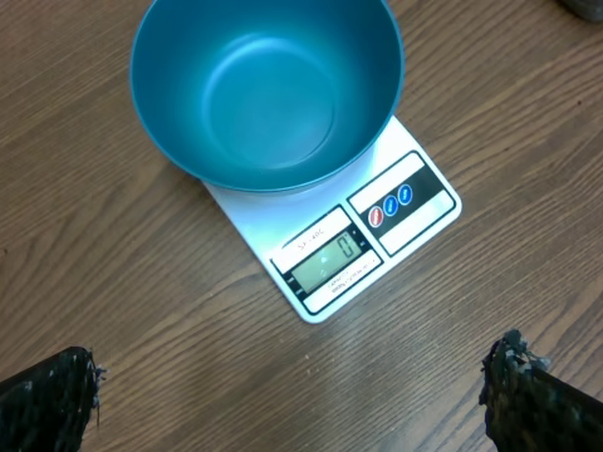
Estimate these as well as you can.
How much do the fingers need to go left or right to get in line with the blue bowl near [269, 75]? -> Left by 19 mm.
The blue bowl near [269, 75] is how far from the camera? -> ~313 mm.
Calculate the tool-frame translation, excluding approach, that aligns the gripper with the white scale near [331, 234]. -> Right by 28 mm; down by 68 mm.
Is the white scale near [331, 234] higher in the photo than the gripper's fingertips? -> Yes.
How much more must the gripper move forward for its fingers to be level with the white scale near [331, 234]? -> ~203 mm.
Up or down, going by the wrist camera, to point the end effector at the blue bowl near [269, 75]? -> Up.
